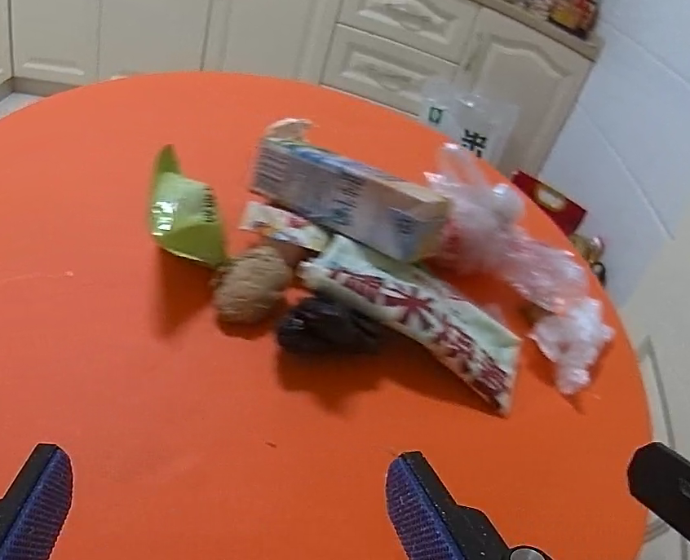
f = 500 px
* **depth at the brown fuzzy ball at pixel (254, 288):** 0.3 m
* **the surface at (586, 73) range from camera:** 1.5 m
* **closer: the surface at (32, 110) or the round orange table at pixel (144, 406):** the round orange table at pixel (144, 406)
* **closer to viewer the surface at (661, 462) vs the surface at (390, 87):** the surface at (661, 462)
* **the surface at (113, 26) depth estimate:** 1.5 m
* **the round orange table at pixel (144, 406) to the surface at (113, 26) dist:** 1.8 m
